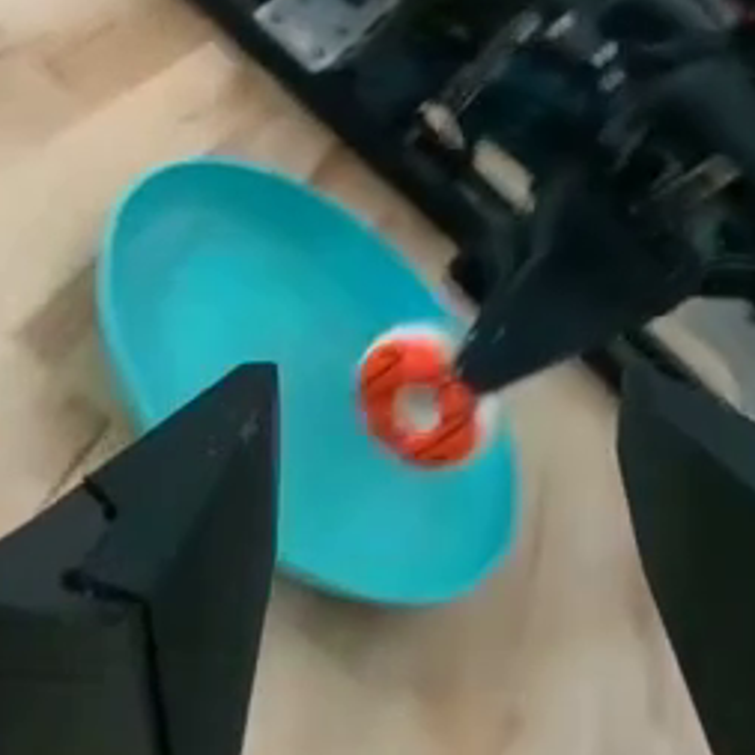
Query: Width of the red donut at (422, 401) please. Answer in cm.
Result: ~3.7 cm
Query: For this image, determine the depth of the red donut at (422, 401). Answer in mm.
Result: ~326 mm
